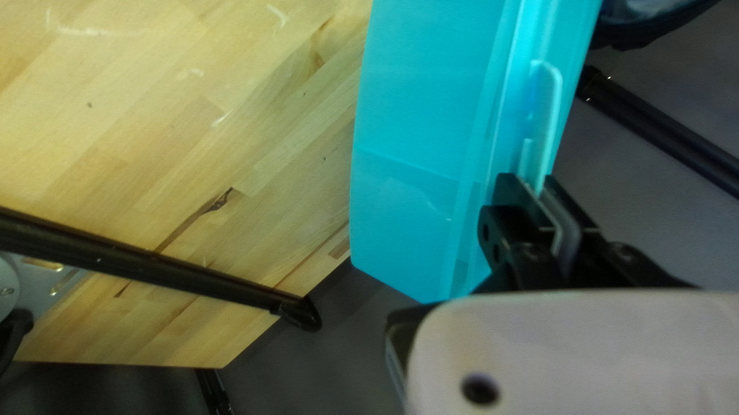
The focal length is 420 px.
> Which is the more faraway one, the spot at (82, 185) or the spot at (722, 97)?
spot at (722, 97)
> Depth reading at the spot at (118, 122) (cm)? Leave out the unit.
27.2
> What's the z-distance of the spot at (491, 306) from the camera (cm)? Leave out the unit.
9.0
> How far is the spot at (491, 306) located from the spot at (722, 97) (cm)? Leave out the unit.
71.4
> distance the spot at (276, 244) and the spot at (118, 122)
Answer in cm. Leave out the unit.
22.1
> Which of the spot at (301, 324) and the spot at (8, 98) is the camera farther from?
spot at (301, 324)
> The spot at (276, 244) is how far from the camera (cm)? Leave out the unit.
45.9
